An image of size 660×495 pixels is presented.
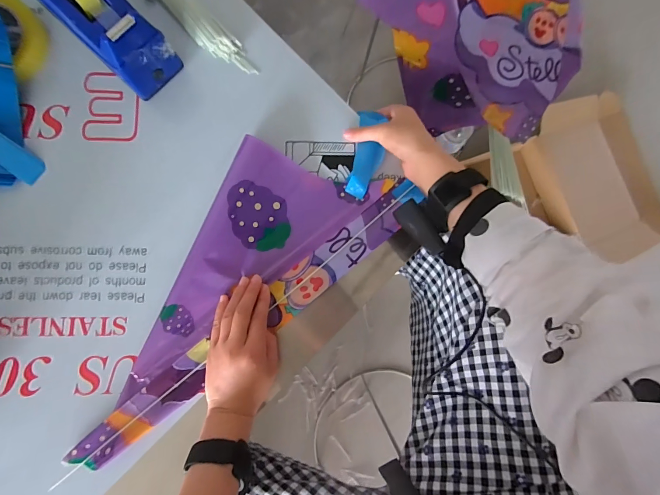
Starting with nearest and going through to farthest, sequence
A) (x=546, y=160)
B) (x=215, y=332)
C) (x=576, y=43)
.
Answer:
(x=215, y=332) < (x=576, y=43) < (x=546, y=160)

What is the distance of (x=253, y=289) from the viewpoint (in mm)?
414

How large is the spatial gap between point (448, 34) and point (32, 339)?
27.45 inches

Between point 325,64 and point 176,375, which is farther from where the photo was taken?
point 325,64

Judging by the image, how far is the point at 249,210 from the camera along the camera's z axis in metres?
0.424

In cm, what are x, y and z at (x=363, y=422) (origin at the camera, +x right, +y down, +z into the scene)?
(8.6, 44.7, 86.5)

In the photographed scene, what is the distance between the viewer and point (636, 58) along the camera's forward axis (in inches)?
50.32

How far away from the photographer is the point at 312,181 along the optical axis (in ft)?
1.448

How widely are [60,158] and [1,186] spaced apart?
71 millimetres

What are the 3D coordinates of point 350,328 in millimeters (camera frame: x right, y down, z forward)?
(54, 213, 890)

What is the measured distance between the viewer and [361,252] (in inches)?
16.82

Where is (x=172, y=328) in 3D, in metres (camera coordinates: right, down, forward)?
(-0.193, 0.098, 0.414)

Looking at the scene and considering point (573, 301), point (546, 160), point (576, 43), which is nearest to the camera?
point (573, 301)

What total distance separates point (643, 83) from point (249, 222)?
5.433 ft

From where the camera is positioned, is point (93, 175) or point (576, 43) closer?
point (93, 175)

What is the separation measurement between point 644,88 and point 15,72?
6.056 feet

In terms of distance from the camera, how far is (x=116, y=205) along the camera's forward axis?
43.0 centimetres

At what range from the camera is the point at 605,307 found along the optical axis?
24.4 centimetres

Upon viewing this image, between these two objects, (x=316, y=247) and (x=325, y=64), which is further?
(x=325, y=64)

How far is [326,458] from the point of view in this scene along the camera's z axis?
860mm

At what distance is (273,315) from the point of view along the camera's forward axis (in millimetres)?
424

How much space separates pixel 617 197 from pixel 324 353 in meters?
0.980

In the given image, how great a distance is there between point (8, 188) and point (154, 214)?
0.173 m
